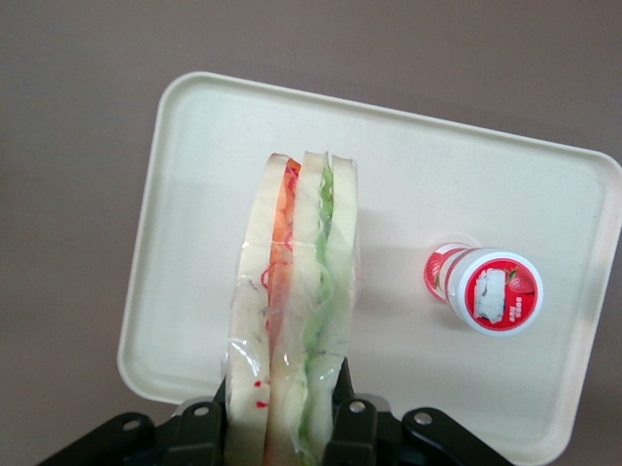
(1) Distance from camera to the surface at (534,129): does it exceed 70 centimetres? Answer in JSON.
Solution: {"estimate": false}
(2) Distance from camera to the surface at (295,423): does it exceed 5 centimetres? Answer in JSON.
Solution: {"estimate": true}
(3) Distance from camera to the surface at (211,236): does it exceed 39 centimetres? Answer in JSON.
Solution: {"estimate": false}
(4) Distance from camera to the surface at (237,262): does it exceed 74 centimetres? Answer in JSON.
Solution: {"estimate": false}
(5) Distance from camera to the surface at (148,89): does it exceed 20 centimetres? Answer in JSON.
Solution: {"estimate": true}
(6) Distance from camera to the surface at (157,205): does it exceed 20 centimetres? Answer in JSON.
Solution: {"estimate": true}
